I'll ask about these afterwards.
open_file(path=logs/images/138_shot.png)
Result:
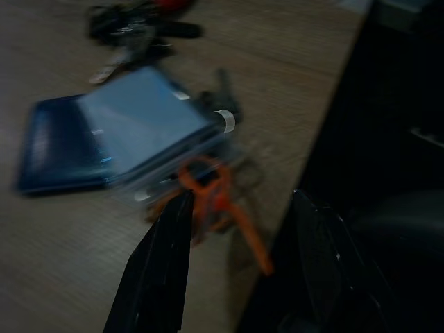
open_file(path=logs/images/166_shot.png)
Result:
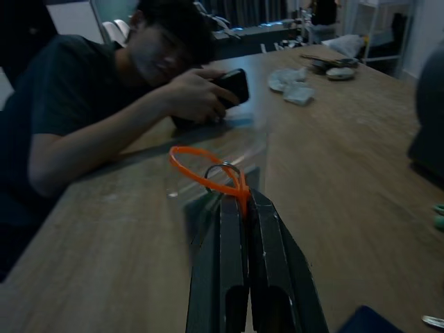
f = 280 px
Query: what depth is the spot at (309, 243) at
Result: ~28.6 centimetres.
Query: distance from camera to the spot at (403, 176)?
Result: ~34.8 centimetres.
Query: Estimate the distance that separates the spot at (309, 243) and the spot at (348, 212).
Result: ~6.5 centimetres.
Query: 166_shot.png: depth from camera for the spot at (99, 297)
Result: ~27.3 centimetres.
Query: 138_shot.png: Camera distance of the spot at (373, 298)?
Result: ~6.4 centimetres.
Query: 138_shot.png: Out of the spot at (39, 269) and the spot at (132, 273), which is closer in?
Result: The spot at (132, 273).
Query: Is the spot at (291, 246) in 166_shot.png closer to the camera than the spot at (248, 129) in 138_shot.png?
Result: Yes.
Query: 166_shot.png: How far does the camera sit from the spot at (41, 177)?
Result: ~45.6 centimetres.
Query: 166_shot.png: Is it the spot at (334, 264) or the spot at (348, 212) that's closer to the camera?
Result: The spot at (334, 264).
